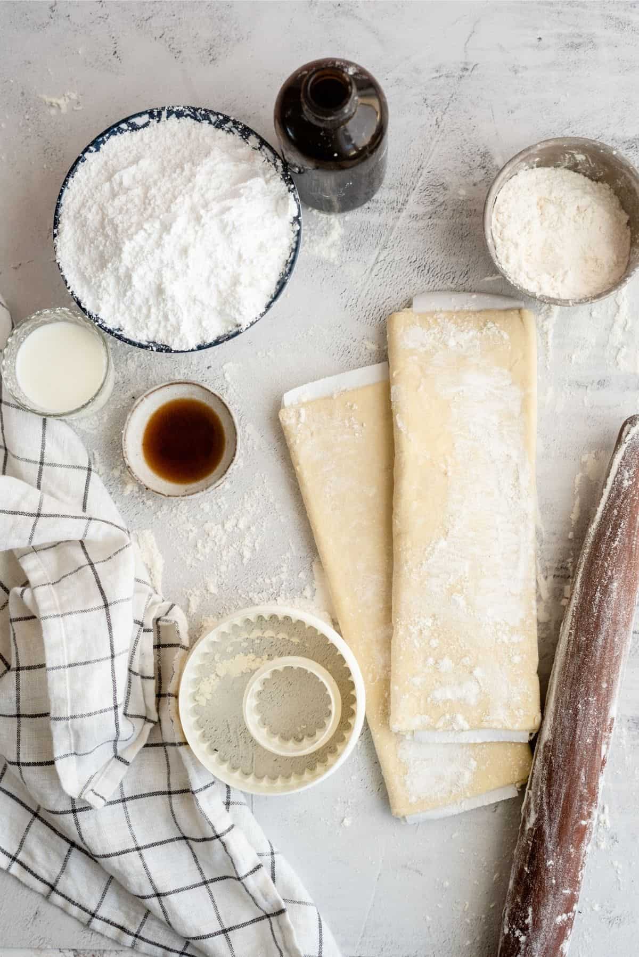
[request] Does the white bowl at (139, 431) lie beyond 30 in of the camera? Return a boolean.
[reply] false
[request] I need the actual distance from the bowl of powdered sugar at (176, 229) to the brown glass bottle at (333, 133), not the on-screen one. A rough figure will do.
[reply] approx. 10 cm
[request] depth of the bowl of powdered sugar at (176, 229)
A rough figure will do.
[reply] approx. 58 cm
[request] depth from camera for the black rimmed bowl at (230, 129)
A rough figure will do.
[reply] approx. 60 cm
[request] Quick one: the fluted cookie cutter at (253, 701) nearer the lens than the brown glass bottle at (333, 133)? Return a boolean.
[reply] false
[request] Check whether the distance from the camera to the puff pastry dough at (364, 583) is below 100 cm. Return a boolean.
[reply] true
